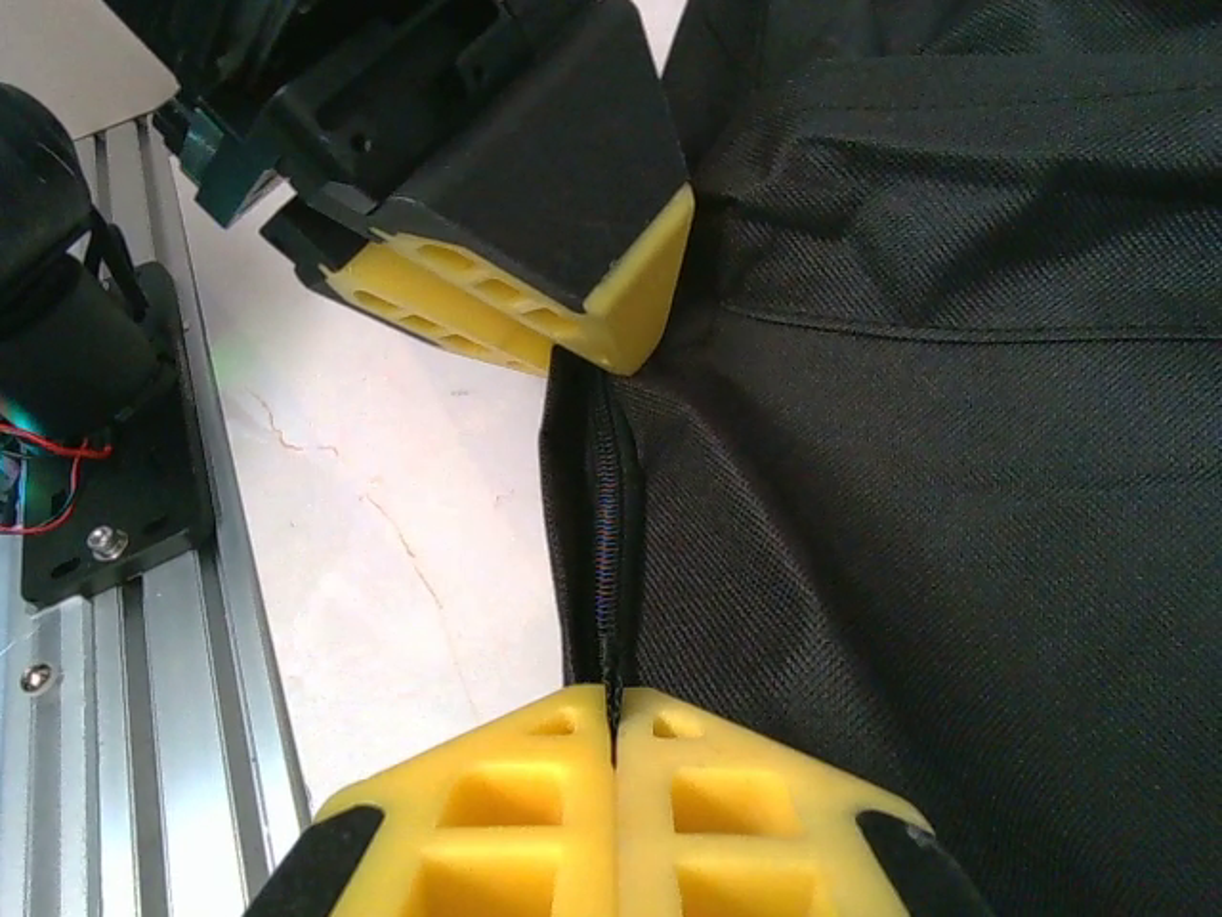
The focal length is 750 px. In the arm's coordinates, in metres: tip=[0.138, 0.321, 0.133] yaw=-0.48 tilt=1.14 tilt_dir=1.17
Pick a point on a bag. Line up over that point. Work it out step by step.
Bag: pixel (892, 516)
Where the gripper would land: (689, 888)
Offset right in the image ≈ 0.055 m
Offset up in the image ≈ 0.067 m
Image right, in the arm's axes = (cos(yaw), sin(yaw)) = (cos(-0.48), sin(-0.48)) = (0.887, -0.462)
Image up, in the arm's axes = (-sin(yaw), cos(yaw)) = (0.462, 0.887)
Move = offset right * image right + offset up * image up = 0.055 * (0.887, -0.462) + 0.067 * (0.462, 0.887) = (0.080, 0.034) m
Goal = tip + move = (0.138, 0.321) + (0.080, 0.034) = (0.218, 0.355) m
Distance to move = sqrt(0.080^2 + 0.034^2) = 0.087 m
Lined up to begin with (within 0.02 m)? 0.087 >= 0.02, so no
